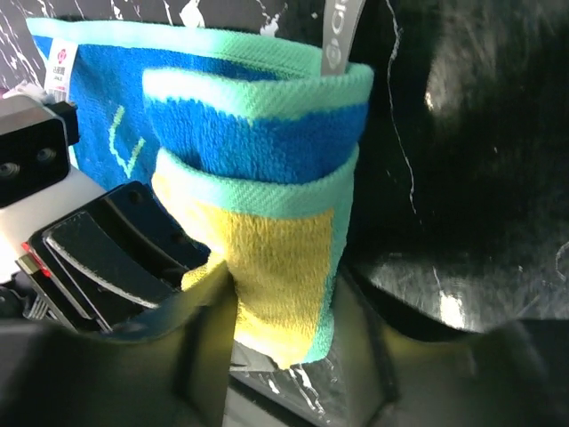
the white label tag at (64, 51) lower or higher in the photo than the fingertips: Higher
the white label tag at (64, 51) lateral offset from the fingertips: Left by 13.8 centimeters
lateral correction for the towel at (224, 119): Left
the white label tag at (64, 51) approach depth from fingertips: 13.8 centimeters
